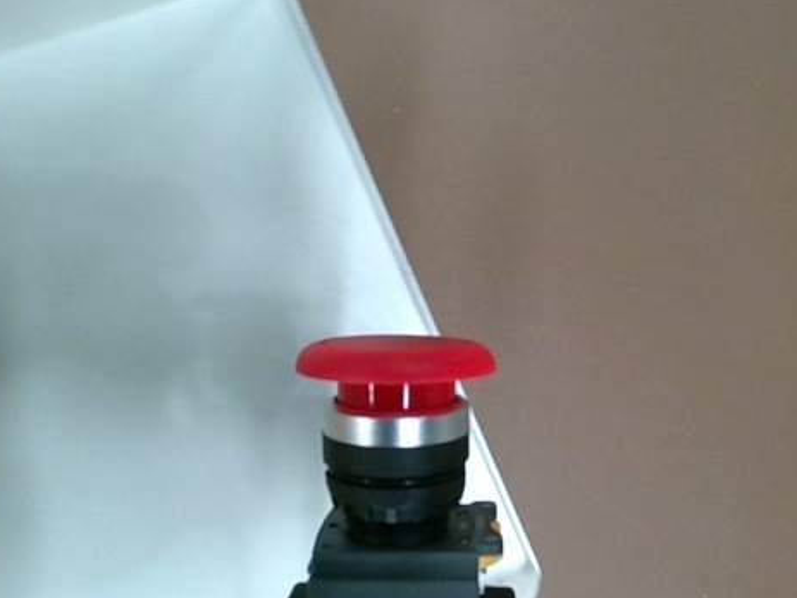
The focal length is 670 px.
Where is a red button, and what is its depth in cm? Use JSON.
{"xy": [396, 361], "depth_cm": 13.6}
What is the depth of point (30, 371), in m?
0.255
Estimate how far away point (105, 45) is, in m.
0.256
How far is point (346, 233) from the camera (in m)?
0.273
